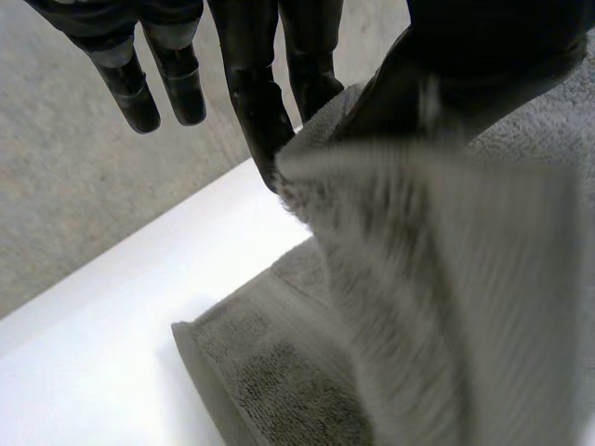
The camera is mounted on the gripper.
the spot at pixel [174, 194] depth from viewpoint: 25 inches
the table located at [112, 352] depth: 14 inches
more distant of the spot at pixel [160, 81] / the spot at pixel [82, 326]: the spot at pixel [160, 81]
the spot at pixel [106, 222] depth: 23 inches
the spot at pixel [105, 180] z distance from camera: 23 inches
distance the spot at pixel [105, 180] to the table located at [112, 352]: 13 inches
Euclidean the spot at pixel [35, 18]–the spot at pixel [106, 222]: 12 inches
